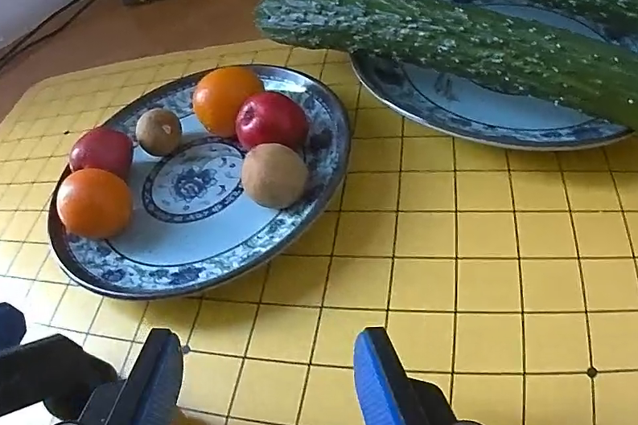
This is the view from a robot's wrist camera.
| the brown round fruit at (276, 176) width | 2.6 centimeters |
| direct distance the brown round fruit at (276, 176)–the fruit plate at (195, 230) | 4.5 centimeters |
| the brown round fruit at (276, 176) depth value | 19.1 centimeters |
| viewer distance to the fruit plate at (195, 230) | 21.1 centimeters |
